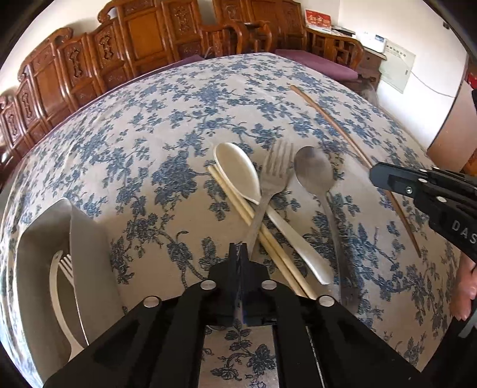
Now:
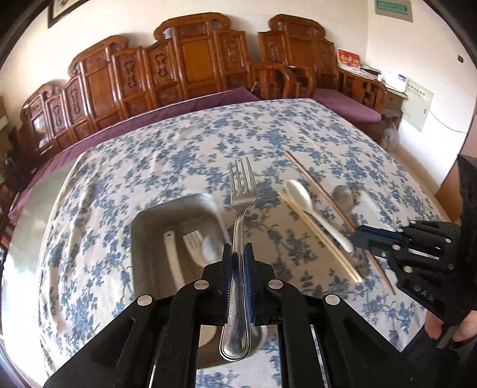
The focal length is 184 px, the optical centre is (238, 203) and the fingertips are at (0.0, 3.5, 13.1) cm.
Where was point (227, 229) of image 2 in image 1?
[115, 242]
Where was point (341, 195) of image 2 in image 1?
[312, 162]
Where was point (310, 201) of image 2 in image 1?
[256, 178]
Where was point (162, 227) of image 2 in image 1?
[57, 246]
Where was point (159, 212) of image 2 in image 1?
[43, 228]
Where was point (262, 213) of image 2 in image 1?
[164, 212]
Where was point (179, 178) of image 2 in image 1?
[81, 171]
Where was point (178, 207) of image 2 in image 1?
[55, 220]
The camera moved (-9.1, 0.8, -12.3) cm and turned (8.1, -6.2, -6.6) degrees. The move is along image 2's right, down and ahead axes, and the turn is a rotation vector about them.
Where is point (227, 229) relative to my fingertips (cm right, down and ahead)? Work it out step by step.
Same point in image 1: (115, 242)
Lens distortion: too large to triangulate
Estimated depth: about 27.3 cm
Right of the camera = (x - centre x) * depth / focal length = (227 - 238) * 27.3 / 184 = -1.6 cm
Down from the camera = (y - centre y) * depth / focal length = (229 - 203) * 27.3 / 184 = 3.9 cm
Offset = (right, down, depth) - fingertips = (-1.6, 3.9, 27.3) - (0.0, 3.5, 13.1) = (-1.6, 0.4, 14.2) cm
Would the fingertips close on that exact spot? no
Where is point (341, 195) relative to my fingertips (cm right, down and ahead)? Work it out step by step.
Same point in image 1: (312, 162)
Lens distortion: too large to triangulate
Estimated depth: about 28.3 cm
Right of the camera: about 18.0 cm
Down from the camera: about -1.4 cm
Offset = (right, down, depth) - fingertips = (18.0, -1.4, 28.3) - (0.0, 3.5, 13.1) = (18.0, -4.9, 15.2) cm
Would the fingertips close on that exact spot? no
